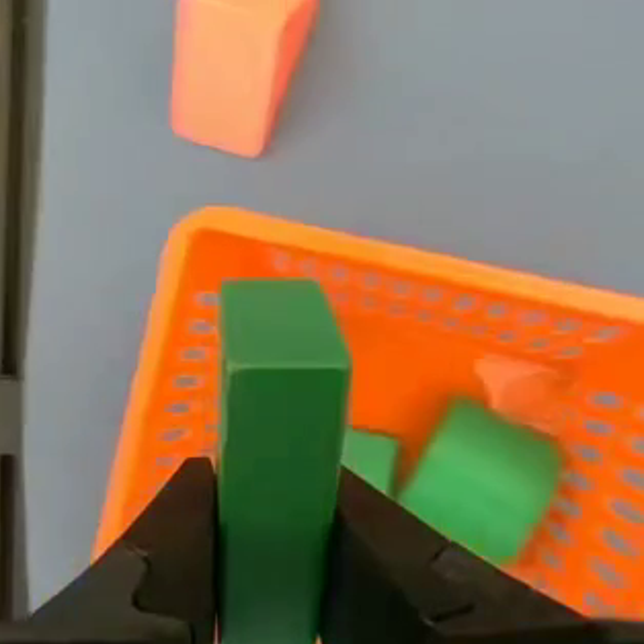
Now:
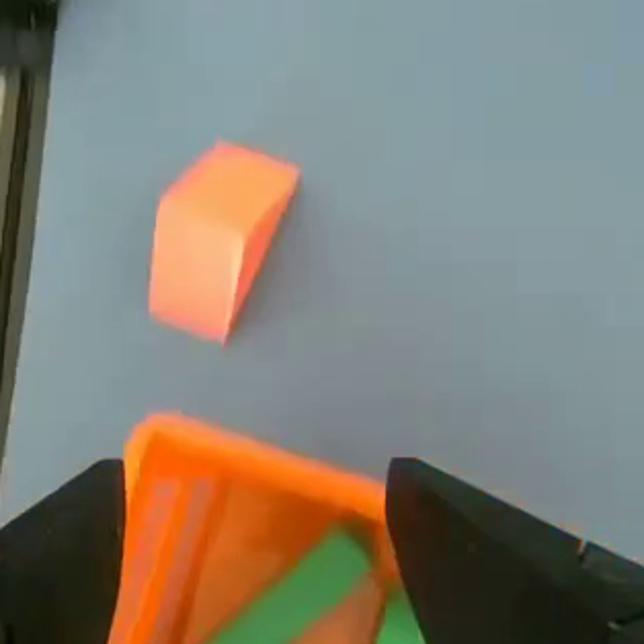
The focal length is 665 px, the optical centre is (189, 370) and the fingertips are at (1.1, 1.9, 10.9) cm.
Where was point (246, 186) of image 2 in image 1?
out of view
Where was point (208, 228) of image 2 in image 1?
[237, 12]
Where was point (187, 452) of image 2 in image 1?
[236, 247]
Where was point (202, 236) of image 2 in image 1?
[230, 29]
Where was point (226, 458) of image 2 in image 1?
[277, 248]
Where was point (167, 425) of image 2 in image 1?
[212, 219]
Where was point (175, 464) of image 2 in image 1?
[221, 265]
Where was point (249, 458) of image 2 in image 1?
[300, 248]
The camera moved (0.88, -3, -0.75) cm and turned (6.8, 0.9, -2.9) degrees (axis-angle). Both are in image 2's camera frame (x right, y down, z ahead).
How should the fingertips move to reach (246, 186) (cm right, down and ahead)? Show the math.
Same point in image 1: out of view, so can't triangulate
Depth ≈ 19.5 cm
Right of the camera = (x − centre x) × depth ÷ focal length = (246 − 189) × 19.5 ÷ 665 = 1.7 cm
Down from the camera = (y − centre y) × depth ÷ focal length = (186 − 370) × 19.5 ÷ 665 = -5.4 cm
Offset = (right, down, depth) − fingertips = (1.7, -5.4, 19.5) − (1.1, 1.9, 10.9) = (0.6, -7.3, 8.6) cm
Would closing now pinch that exact spot? no
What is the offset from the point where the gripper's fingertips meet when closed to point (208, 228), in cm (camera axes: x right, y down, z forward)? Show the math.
Same point in image 1: (237, 12)
Lens distortion: small
Without the rotation = (237, 12) rotated by (-6.8, -0.9, 2.9) degrees = (239, 111)
Parallax in y = 111 − 228 = -117 px
Pixels from centre = 111 − 370 = -259 px
Depth = (focal length × move down − pixels from centre × move ahead) ÷ parallax = (665 × (-3) − (-259) × (-0.75)) ÷ (-117) = (-1995 − 194.25) ÷ (-117) = -2189.25 ÷ (-117) = 18.7 cm
Right of the camera = (x − centre x) × depth ÷ focal length = (208 − 189) × 18.7 ÷ 665 = 0.5 cm
Down from the camera = (y − centre y) × depth ÷ focal length = (228 − 370) × 18.7 ÷ 665 = -4.0 cm
Offset = (right, down, depth) − fingertips = (0.5, -4.0, 18.7) − (1.1, 1.9, 10.9) = (-0.6, -5.9, 7.8) cm
Would closing now pinch that exact spot? no
